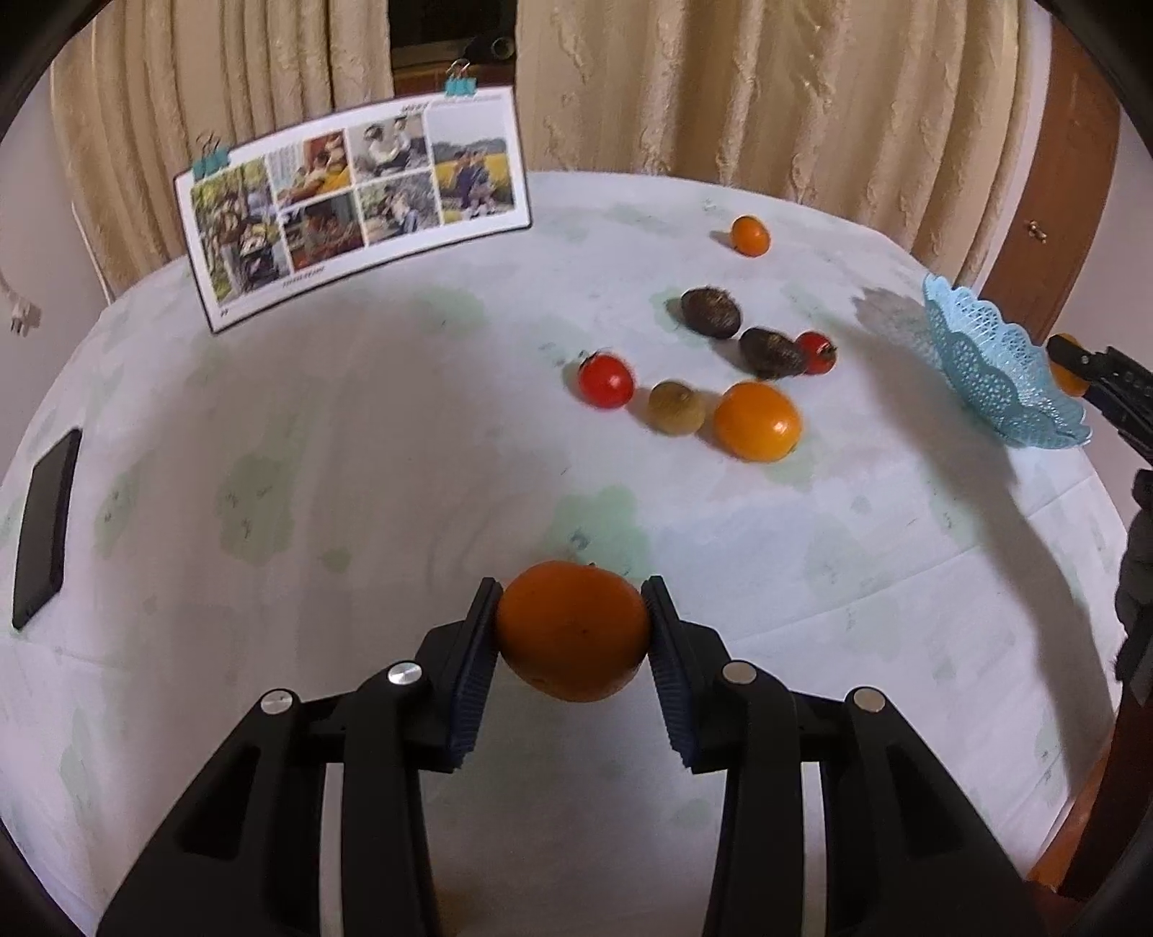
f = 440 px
Do you know how wide the brownish round fruit at (676, 409) is? (in metres) 0.027 m
The brownish round fruit at (676, 409) and the small orange at (750, 235): which of them is farther from the lens? The small orange
Farther one, the photo card at (354, 210) or the round table at (361, 469)? The photo card
Please compute the straight-line distance between the small orange at (750, 235) and the photo card at (354, 210). (in metres) 0.339 m
Measure the straight-line distance from the round table at (361, 469) to the brownish round fruit at (676, 409). (in metres) 0.144 m
